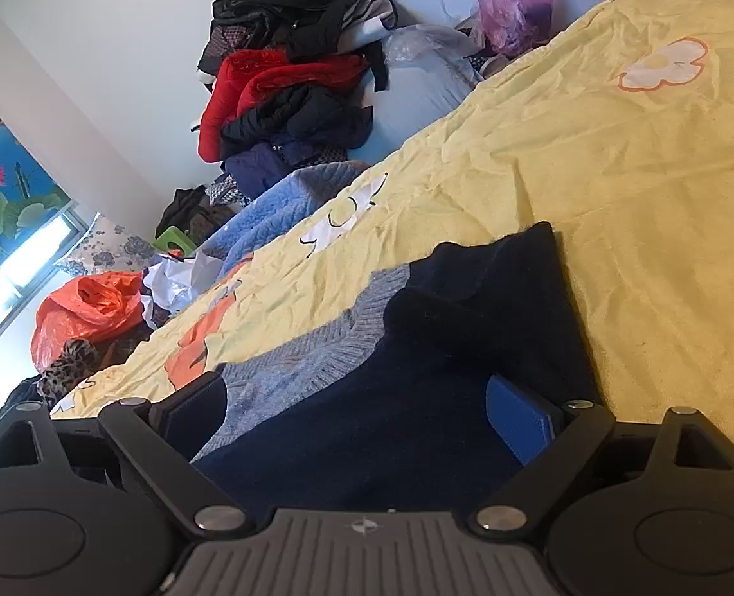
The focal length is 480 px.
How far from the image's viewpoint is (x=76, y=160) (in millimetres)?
2411

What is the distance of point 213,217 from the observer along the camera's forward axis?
250.4cm

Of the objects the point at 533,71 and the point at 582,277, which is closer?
the point at 582,277

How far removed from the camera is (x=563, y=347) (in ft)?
0.453

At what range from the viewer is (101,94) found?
2.389 metres

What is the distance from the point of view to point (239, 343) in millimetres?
372

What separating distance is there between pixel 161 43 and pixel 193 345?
93.36 inches

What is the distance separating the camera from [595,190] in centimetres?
18.8

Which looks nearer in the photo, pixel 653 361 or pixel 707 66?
pixel 653 361

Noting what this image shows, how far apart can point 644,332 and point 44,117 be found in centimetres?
316.6

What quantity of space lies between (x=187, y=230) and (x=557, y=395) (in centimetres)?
254.9

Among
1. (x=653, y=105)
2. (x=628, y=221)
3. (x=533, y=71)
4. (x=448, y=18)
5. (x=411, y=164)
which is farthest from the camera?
(x=448, y=18)

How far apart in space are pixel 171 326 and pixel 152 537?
0.650m

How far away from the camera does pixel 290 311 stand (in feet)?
1.131

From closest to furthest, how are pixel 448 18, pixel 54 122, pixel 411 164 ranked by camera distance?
pixel 411 164
pixel 448 18
pixel 54 122

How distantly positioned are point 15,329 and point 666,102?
2507mm

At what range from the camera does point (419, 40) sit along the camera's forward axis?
1.478 m

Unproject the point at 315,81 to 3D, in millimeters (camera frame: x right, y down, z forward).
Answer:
(-173, -724, 1484)

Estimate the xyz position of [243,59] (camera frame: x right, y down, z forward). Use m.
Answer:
(-0.411, -0.790, 1.417)

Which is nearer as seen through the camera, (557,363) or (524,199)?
(557,363)

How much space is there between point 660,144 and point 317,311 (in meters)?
0.229

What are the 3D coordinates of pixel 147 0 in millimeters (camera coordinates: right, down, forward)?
(-1146, -1525, 1945)

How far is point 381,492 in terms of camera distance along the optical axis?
0.138 meters
